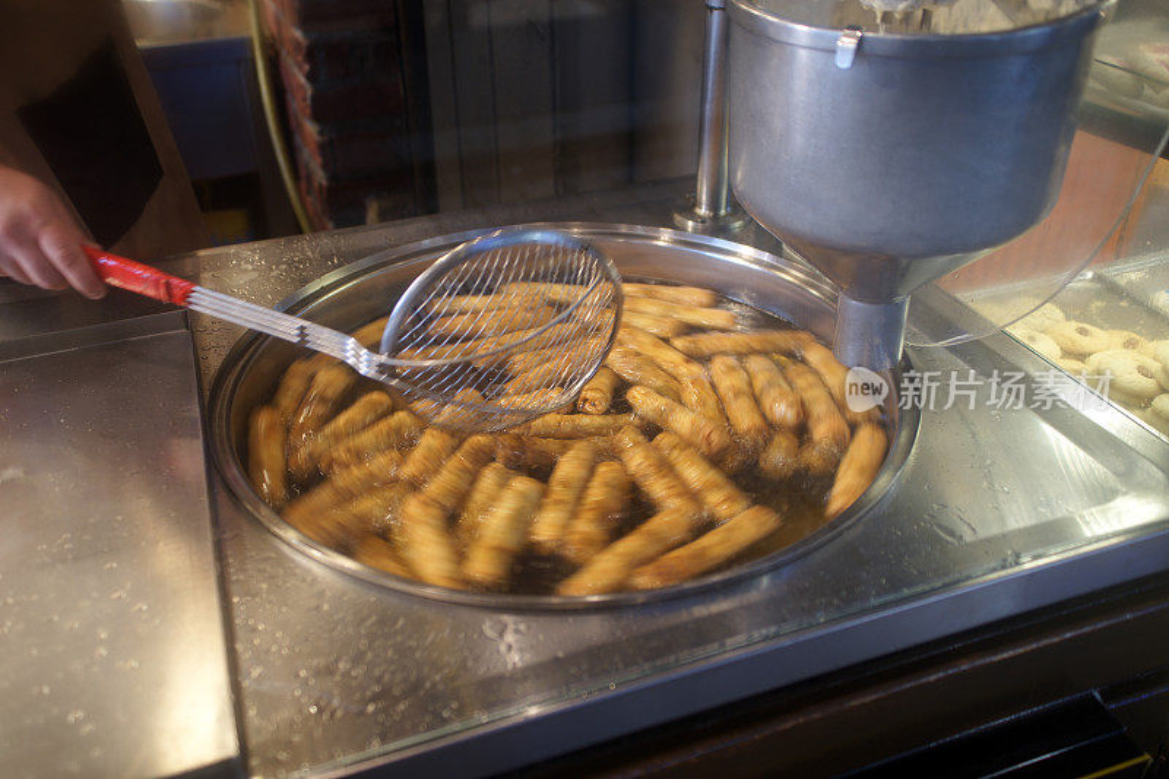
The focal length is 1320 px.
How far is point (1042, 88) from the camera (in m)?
0.879
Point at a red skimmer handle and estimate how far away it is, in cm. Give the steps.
Location: (139, 276)
Edges: (82, 247), (189, 295)
Size in pixels = √((189 - 82)² + (295 - 247)²) = 117 px
Physical size ≈ 9.9 cm
Depth = focal length · physical size / size in pixels = 1320 · 9.9 / 117 = 111.7 cm
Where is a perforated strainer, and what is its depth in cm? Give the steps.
Location: (455, 326)
Edges: (100, 274), (612, 331)
Size in pixels = √((612 - 100)² + (331 - 274)²) = 515 px
Physical size ≈ 48.3 cm
Depth = focal length · physical size / size in pixels = 1320 · 48.3 / 515 = 123.8 cm
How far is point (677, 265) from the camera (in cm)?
139.0
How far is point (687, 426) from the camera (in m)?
1.175
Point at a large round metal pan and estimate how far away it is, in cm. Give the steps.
Location: (631, 259)
Edges: (211, 399), (895, 376)
Size in pixels = √((895 - 211)² + (399 - 376)²) = 684 px
Physical size ≈ 68.1 cm
Depth = focal length · physical size / size in pixels = 1320 · 68.1 / 684 = 131.4 cm
